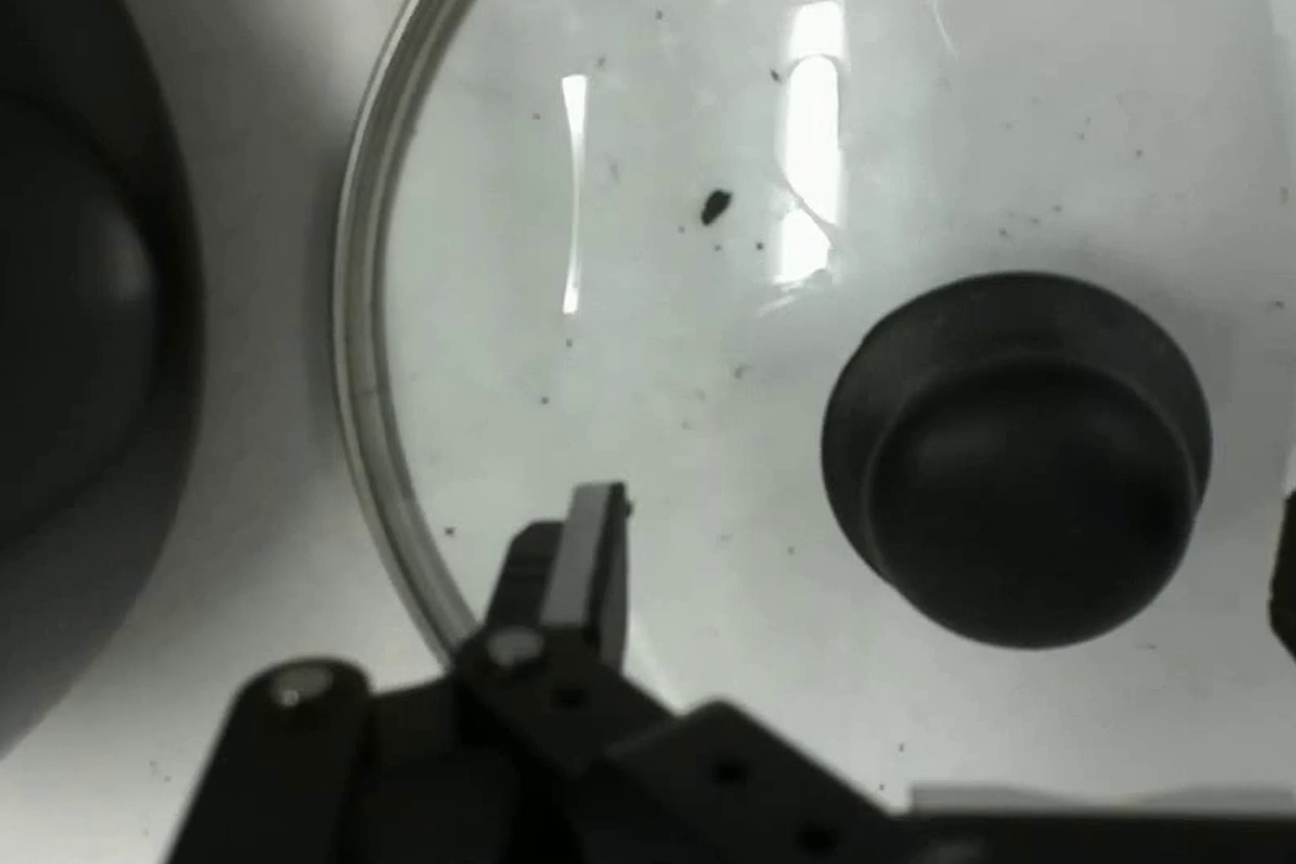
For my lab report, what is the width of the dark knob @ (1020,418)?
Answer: 2.6 inches
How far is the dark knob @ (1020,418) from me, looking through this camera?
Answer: 7.2 inches
